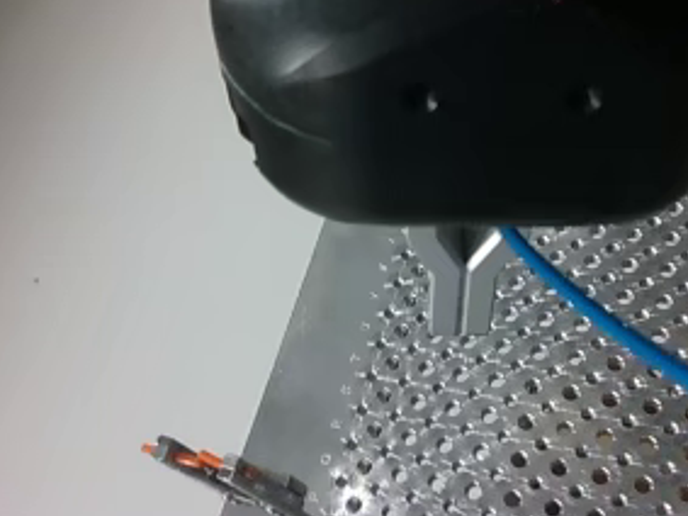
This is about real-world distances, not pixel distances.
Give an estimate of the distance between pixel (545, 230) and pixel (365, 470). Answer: 17.4cm
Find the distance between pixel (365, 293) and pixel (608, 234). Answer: 14.7cm
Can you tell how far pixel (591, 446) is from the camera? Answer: 36.0cm
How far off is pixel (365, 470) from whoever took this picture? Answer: 39.2cm
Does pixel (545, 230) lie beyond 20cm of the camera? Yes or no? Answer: Yes
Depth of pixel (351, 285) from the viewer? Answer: 45.1cm
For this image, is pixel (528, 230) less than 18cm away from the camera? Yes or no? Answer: No
